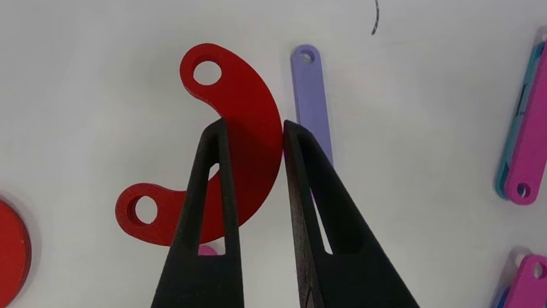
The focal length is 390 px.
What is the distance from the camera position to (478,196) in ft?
0.86

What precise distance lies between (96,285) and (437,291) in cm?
20.1

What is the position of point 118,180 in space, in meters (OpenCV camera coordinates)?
(-0.091, 0.016, 0.216)

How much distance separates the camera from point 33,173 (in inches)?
8.14

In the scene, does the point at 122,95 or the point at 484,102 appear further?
the point at 484,102

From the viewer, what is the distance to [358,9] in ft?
0.88

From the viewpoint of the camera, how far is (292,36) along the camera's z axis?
0.833ft

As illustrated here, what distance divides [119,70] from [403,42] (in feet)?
0.62

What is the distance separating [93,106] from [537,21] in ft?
1.02

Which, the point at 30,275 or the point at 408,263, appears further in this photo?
the point at 408,263

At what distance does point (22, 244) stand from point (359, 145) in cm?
20.4

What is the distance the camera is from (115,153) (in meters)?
0.22

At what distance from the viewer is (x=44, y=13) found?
0.733 ft

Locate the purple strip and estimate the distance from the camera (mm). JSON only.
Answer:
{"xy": [310, 93], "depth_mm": 241}

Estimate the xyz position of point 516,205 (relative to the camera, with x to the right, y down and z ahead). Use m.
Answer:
(0.155, 0.033, 0.265)

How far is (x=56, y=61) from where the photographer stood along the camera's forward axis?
22.0 centimetres

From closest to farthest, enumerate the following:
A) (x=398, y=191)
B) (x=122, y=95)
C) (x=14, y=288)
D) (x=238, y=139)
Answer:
(x=238, y=139) → (x=14, y=288) → (x=122, y=95) → (x=398, y=191)

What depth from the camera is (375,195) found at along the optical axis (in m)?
0.25
